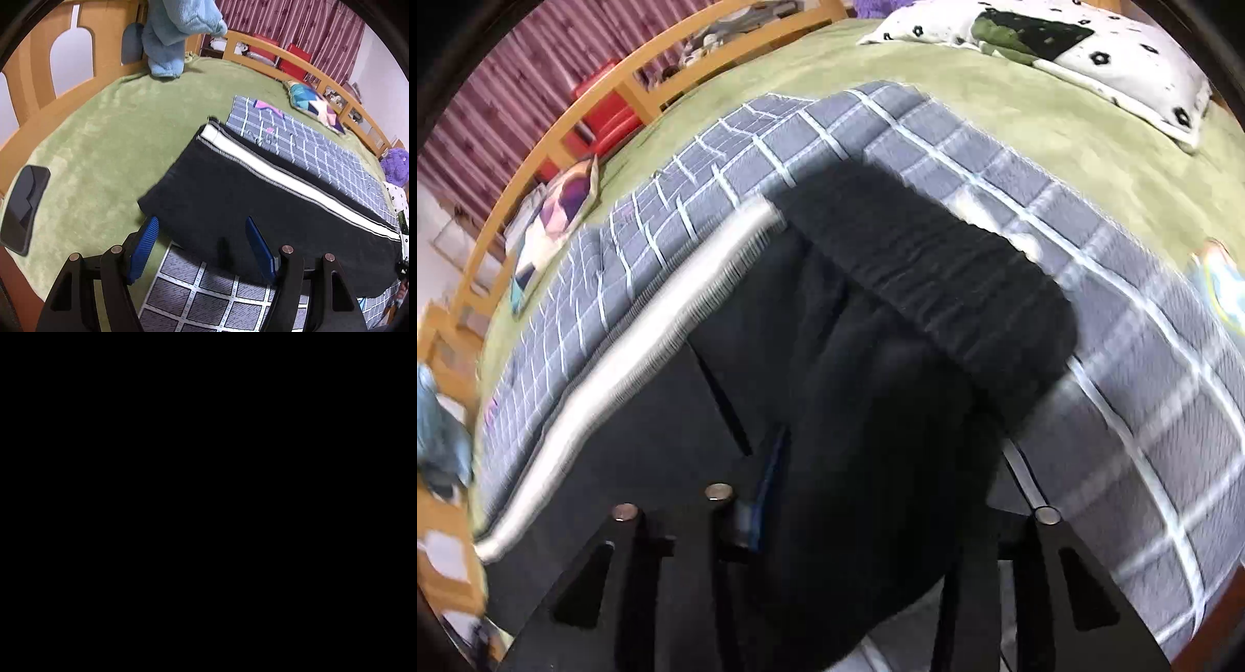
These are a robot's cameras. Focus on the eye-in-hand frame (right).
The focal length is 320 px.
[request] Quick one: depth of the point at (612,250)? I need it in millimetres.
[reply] 309
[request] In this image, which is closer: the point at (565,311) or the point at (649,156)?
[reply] point at (565,311)
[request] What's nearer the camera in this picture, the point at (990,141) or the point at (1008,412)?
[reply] point at (1008,412)
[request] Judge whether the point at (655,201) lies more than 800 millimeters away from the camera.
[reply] no
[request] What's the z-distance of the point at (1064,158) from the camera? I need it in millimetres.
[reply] 161
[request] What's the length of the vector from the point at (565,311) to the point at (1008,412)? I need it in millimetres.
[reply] 491
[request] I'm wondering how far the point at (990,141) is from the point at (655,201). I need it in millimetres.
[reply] 369
